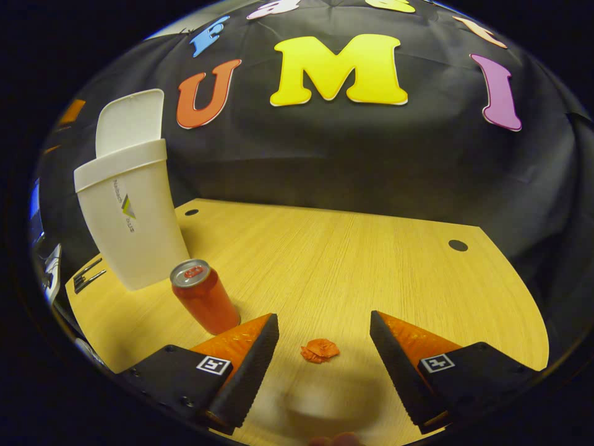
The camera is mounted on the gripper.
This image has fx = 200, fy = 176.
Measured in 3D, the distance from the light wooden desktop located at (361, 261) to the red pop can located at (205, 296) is 293 mm.
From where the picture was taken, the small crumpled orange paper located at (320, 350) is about 192 mm away.
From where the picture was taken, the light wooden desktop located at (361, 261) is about 369 mm away.
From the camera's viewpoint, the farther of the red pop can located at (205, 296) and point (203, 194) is point (203, 194).
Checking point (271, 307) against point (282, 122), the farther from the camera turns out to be point (282, 122).
